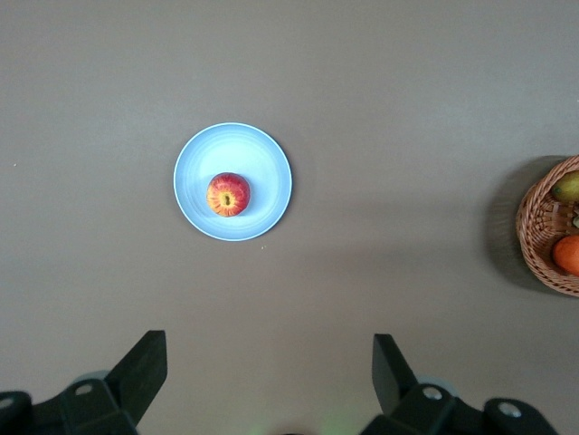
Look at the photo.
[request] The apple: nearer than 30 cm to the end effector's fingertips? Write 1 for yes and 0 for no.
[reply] 0
